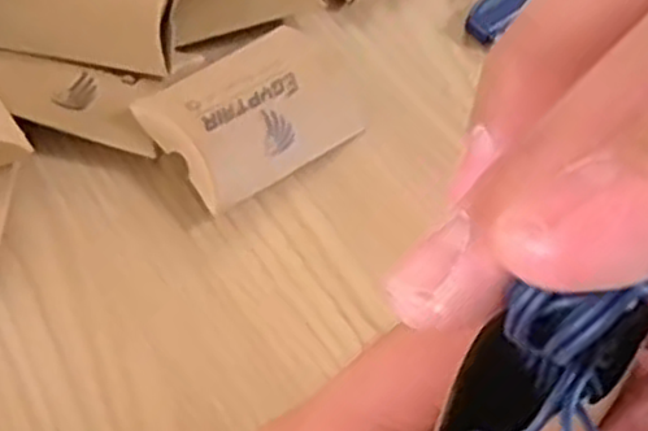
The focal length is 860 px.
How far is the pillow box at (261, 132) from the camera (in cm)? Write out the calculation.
Endpoints: (165, 153), (339, 64)
Physical span ≈ 7.9 cm
Apparent span = √((339 - 165)² + (153 - 64)²) = 195 px
Depth = focal length · physical span / apparent span = 860 · 7.9 / 195 = 34.8 cm
